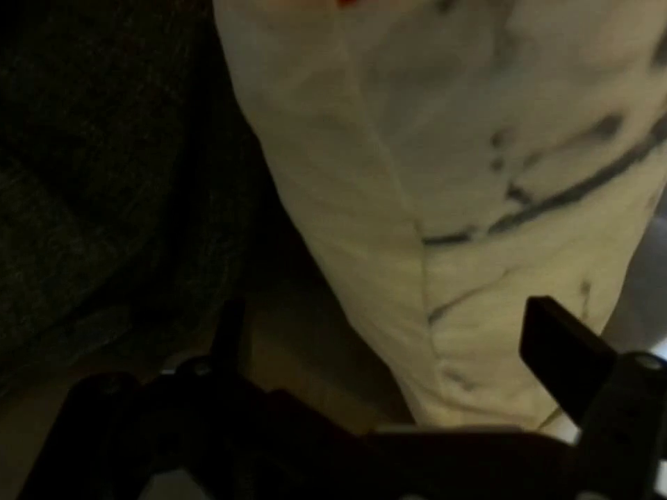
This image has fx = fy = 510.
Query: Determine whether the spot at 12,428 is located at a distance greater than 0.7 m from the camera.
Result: no
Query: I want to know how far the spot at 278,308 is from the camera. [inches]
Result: The spot at 278,308 has a depth from the camera of 16.5 in.
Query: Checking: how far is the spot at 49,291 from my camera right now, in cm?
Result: The spot at 49,291 appears at a camera distance of 26.8 cm.
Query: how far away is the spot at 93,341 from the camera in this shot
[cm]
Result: In this image, the depth of the spot at 93,341 is roughly 29.6 cm.
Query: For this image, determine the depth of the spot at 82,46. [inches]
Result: Measured from the camera, the spot at 82,46 is 9.9 in away.
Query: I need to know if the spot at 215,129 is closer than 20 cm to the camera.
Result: no
